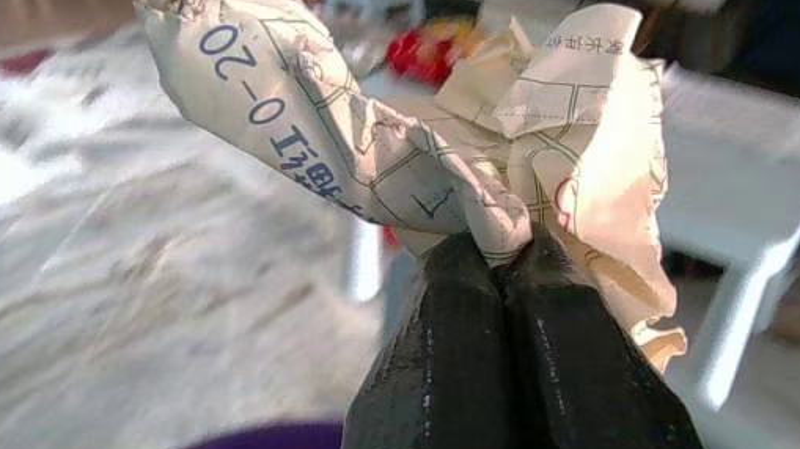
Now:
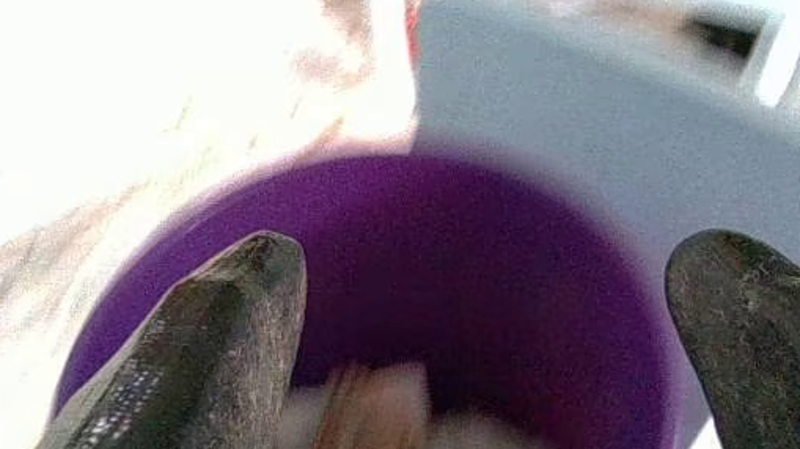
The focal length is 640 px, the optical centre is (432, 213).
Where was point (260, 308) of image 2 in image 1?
on the gripper
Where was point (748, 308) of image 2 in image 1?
on the gripper
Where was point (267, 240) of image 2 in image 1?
on the gripper
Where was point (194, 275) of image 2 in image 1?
on the gripper
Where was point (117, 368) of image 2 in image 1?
on the gripper
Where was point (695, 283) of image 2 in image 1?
on the gripper
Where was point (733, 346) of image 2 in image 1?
on the gripper
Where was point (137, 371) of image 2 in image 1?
on the gripper
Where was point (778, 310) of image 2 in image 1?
on the gripper
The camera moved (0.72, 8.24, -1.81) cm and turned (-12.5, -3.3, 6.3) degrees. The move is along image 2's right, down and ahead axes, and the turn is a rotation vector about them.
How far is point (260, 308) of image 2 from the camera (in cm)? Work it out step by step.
Match in image 1: it moves with the camera, so can't triangulate
Depth ≈ 7.8 cm
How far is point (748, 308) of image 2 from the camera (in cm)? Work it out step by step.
Match in image 1: it moves with the camera, so can't triangulate
Depth ≈ 7.8 cm
